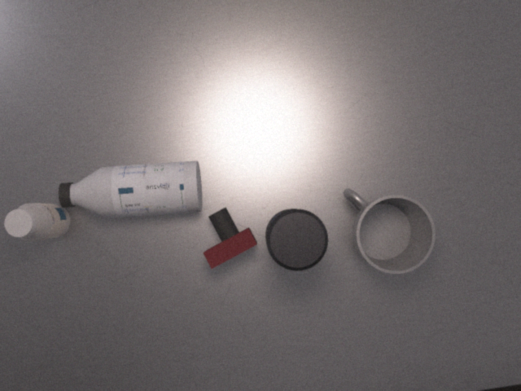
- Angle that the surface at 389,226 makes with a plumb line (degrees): 90
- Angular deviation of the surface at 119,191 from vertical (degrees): 89
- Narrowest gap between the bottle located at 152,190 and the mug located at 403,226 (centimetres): 17
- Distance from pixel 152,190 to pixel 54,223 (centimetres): 12
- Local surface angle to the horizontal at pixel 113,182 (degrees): 20
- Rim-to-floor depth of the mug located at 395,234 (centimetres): 7
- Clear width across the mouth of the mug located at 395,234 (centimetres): 8
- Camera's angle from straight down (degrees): 1
